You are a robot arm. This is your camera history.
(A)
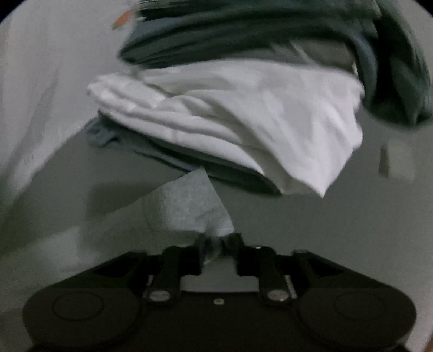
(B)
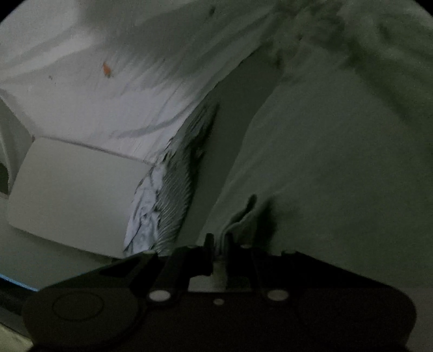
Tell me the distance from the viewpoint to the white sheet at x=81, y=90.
42.1 centimeters

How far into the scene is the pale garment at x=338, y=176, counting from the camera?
14.8 centimeters

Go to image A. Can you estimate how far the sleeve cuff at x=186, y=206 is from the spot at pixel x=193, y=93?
10.1 centimeters

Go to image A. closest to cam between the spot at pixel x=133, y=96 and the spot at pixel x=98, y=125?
the spot at pixel x=133, y=96

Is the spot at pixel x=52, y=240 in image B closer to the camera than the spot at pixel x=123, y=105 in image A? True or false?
false

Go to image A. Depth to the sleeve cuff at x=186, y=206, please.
18.5 centimeters

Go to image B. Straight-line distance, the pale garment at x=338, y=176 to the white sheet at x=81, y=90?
63.6 centimeters

